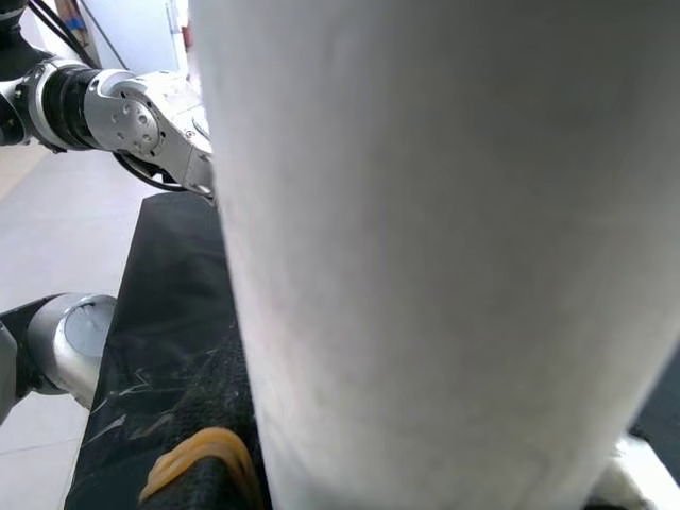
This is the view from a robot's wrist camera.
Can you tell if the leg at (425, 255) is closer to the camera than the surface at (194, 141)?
yes
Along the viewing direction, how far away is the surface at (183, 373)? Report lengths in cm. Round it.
25 cm
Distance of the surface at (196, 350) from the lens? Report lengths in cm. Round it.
27 cm
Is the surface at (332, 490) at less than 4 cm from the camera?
no
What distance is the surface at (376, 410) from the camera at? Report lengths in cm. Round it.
5 cm
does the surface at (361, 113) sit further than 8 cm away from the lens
no
